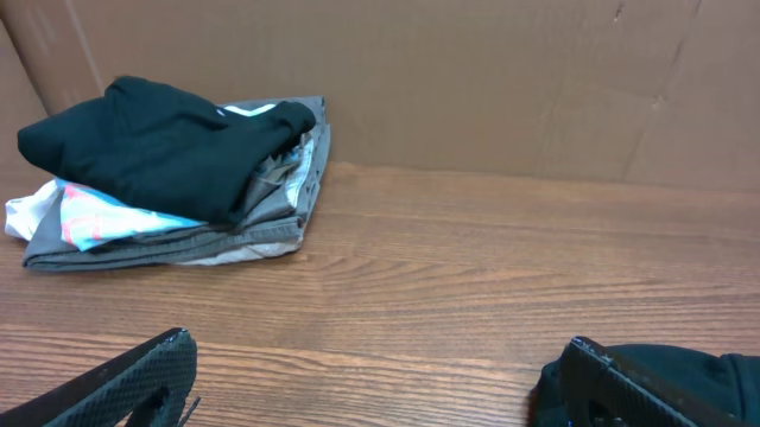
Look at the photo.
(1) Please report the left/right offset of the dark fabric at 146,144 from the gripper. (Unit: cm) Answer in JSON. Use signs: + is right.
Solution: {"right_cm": -22.6}
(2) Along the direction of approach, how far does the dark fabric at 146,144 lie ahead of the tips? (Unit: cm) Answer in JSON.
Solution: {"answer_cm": 29.0}
